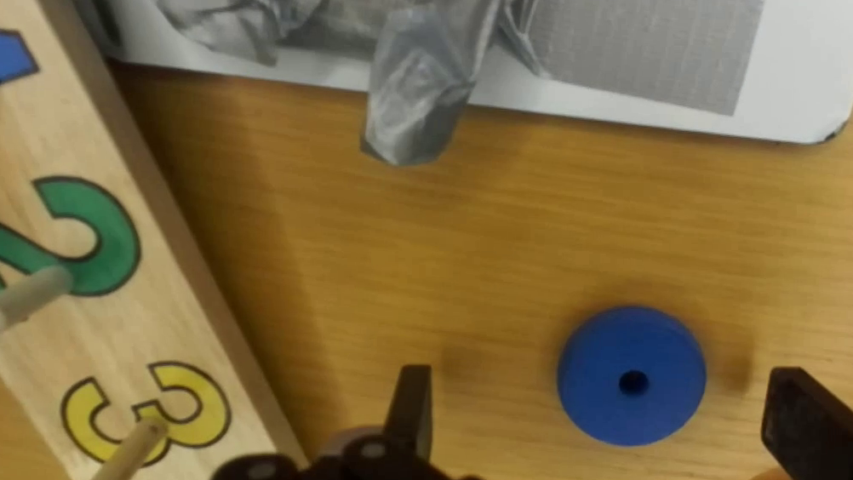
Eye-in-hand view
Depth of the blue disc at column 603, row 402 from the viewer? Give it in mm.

158 millimeters.

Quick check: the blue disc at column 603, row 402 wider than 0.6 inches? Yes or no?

Yes.

